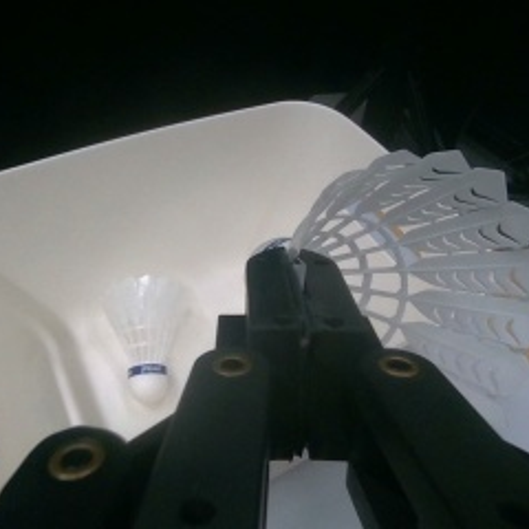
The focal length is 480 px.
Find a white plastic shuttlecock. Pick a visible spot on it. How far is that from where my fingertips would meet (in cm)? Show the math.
Where the fingertips would meet: at (277, 291), depth ≈ 11.2 cm
White plastic shuttlecock: at (144, 300), depth ≈ 32.2 cm
Forward = object depth - fingertip depth = 32.2 - 11.2 = 21.0 cm
Right of the fingertips ≈ -7.2 cm
Down from the fingertips ≈ 1.8 cm
Straight-line distance = sqrt(forward^2 + right^2 + down^2) = sqrt(21.0^2 + (-7.2)^2 + 1.8^2) = 22.3 cm
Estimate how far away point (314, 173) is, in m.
0.351
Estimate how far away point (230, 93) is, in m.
1.416
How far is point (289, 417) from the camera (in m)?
0.081
